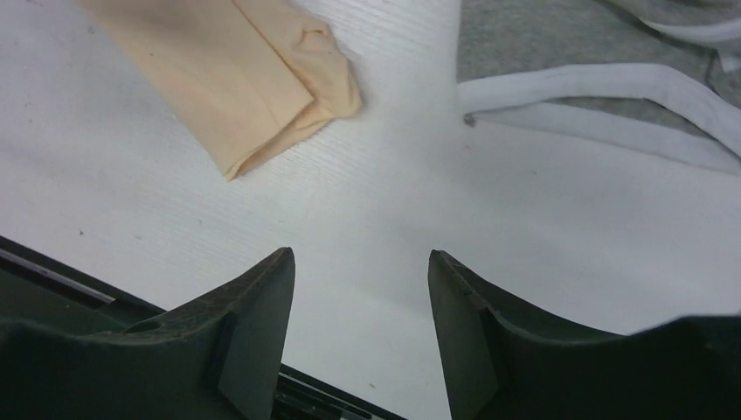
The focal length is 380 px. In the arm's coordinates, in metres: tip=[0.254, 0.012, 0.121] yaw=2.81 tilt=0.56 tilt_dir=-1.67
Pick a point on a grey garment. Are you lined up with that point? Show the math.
Grey garment: pixel (523, 35)
Spot straight below the gripper: (387, 181)
Gap right in the image ≈ 0.077 m
Gap up in the image ≈ 0.090 m
Image right, in the arm's axes = (cos(yaw), sin(yaw)) = (cos(2.81), sin(2.81)) = (-0.946, 0.326)
Image up, in the arm's axes = (-sin(yaw), cos(yaw)) = (-0.326, -0.946)
Move = gap right × image right + gap up × image up = 0.077 × (-0.946, 0.326) + 0.090 × (-0.326, -0.946) = (-0.102, -0.060) m
Goal = tip + move = (0.254, 0.012) + (-0.102, -0.060) = (0.152, -0.048) m
Distance to move = √((-0.102)² + (-0.060)²) = 0.118 m
Lined up (within 0.02 m)? 0.118 ≥ 0.02, so no
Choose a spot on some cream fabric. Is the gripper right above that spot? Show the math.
Cream fabric: pixel (240, 60)
Spot straight below the gripper: (387, 181)
Gap right in the image ≈ -0.095 m
Gap up in the image ≈ 0.077 m
Image right, in the arm's axes = (cos(yaw), sin(yaw)) = (cos(2.81), sin(2.81)) = (-0.946, 0.326)
Image up, in the arm's axes = (-sin(yaw), cos(yaw)) = (-0.326, -0.946)
Move = gap right × image right + gap up × image up = -0.095 × (-0.946, 0.326) + 0.077 × (-0.326, -0.946) = (0.065, -0.104) m
Goal = tip + move = (0.254, 0.012) + (0.065, -0.104) = (0.319, -0.092) m
Distance to move = √(0.065² + (-0.104)²) = 0.123 m
Lined up (within 0.02 m)? 0.123 ≥ 0.02, so no
